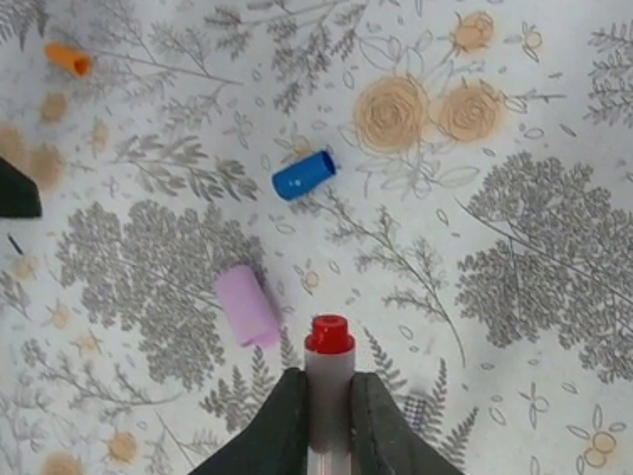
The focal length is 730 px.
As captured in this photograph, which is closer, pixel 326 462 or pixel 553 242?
pixel 326 462

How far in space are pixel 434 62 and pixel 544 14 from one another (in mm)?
56

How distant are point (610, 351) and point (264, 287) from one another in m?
0.180

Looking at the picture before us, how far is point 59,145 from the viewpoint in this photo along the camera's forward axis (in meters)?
0.476

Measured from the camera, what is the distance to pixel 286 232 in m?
0.394

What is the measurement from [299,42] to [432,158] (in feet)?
0.334

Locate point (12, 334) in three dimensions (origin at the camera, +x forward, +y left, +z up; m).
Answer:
(0.480, 0.201, -0.065)

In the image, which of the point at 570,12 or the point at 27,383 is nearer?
the point at 570,12

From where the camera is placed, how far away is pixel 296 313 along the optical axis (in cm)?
38.6

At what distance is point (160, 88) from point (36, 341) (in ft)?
0.596

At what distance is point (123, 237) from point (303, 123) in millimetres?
135

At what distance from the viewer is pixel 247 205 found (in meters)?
0.407

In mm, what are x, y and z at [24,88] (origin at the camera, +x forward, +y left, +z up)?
(494, 193, 98)

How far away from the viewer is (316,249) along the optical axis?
1.260ft

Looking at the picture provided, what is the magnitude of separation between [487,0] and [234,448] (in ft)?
1.012

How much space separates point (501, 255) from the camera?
1.116 feet

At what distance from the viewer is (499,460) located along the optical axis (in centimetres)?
32.9

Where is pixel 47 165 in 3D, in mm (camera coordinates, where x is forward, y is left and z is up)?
(478, 173, 46)

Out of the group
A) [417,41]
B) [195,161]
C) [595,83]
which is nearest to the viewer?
[595,83]

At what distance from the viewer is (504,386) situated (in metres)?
0.332

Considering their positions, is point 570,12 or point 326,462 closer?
point 326,462

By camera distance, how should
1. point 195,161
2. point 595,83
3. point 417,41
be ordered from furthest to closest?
1. point 195,161
2. point 417,41
3. point 595,83

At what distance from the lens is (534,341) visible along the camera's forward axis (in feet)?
1.078
